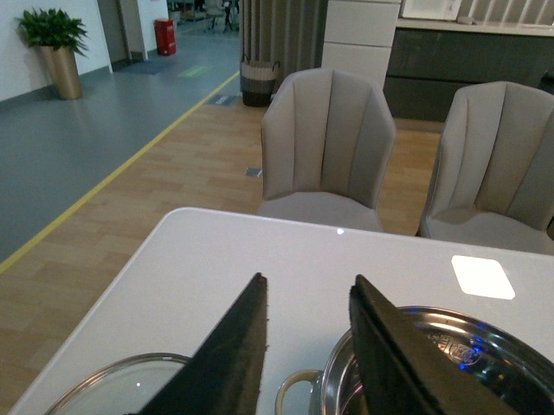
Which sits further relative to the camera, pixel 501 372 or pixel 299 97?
pixel 299 97

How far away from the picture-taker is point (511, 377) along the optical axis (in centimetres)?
32.6

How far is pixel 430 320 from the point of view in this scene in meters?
0.353

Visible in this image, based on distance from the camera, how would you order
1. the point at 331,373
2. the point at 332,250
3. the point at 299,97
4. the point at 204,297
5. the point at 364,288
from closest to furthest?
the point at 364,288 → the point at 331,373 → the point at 204,297 → the point at 332,250 → the point at 299,97

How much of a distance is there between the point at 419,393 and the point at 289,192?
1.366 metres

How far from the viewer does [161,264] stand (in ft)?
2.061

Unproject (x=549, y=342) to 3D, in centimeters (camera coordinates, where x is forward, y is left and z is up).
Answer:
(52.2, -41.6, -19.8)

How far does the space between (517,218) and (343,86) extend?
83.4cm

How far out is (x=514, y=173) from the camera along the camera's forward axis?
1249 millimetres

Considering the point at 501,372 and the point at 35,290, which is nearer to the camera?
the point at 501,372

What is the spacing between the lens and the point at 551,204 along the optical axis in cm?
120.6

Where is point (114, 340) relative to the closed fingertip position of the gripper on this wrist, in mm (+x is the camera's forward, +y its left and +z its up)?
(391, 240, -162)

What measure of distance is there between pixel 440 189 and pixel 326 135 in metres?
0.462

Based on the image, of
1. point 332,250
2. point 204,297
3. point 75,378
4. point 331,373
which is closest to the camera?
point 331,373

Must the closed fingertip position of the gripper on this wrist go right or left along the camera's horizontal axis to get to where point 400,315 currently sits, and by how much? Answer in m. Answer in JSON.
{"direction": "right", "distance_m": 0.021}

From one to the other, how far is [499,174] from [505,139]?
5.07 inches

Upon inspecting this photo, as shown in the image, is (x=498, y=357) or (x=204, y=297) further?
(x=204, y=297)

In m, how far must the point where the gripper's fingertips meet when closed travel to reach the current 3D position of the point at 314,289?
0.507

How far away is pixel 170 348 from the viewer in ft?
1.593

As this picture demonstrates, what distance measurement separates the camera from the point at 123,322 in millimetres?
519

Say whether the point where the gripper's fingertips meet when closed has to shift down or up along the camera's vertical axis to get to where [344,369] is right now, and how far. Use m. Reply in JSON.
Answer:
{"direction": "down", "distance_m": 0.123}

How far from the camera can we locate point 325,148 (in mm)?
1354

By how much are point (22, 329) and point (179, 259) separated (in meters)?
1.175

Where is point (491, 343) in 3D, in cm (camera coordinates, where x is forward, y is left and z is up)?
(33.7, -21.2, -12.9)

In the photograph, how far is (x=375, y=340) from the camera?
79 millimetres

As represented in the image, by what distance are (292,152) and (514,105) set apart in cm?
79.4

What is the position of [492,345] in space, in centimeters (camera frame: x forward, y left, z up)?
(33.6, -21.2, -13.0)
